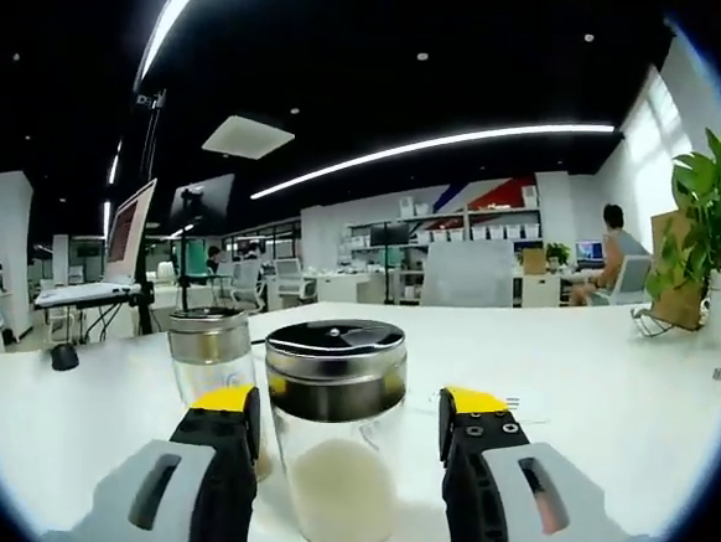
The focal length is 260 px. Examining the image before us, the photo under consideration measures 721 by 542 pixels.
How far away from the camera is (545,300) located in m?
2.02

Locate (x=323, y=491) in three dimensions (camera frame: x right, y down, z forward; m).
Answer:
(-0.014, 0.091, 0.078)

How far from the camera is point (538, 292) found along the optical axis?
2.07 meters

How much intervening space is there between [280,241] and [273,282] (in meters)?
1.75

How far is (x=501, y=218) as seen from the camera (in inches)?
166.90

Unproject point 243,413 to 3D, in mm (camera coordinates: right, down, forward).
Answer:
(-41, 51, 76)

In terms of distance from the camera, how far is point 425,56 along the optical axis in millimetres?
1570

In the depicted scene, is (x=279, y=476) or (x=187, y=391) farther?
(x=279, y=476)

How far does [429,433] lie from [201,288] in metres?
2.04

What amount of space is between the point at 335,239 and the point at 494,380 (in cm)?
519.3

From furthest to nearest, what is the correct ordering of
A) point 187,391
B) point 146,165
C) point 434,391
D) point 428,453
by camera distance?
point 146,165
point 434,391
point 428,453
point 187,391

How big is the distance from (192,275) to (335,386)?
6.283 feet

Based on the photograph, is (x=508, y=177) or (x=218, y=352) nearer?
(x=218, y=352)

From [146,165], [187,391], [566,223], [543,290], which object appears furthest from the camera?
[566,223]

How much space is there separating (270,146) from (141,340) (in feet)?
10.98

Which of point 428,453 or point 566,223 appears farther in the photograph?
point 566,223

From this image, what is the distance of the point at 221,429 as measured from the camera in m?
0.06

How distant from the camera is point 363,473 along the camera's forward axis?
77 millimetres

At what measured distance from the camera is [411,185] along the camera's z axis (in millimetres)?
5199

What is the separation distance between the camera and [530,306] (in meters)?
2.11

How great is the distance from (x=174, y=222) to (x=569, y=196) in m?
5.54

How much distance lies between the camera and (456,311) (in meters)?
0.74

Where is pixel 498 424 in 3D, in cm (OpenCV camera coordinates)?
(4.8, 5.2, 6.9)
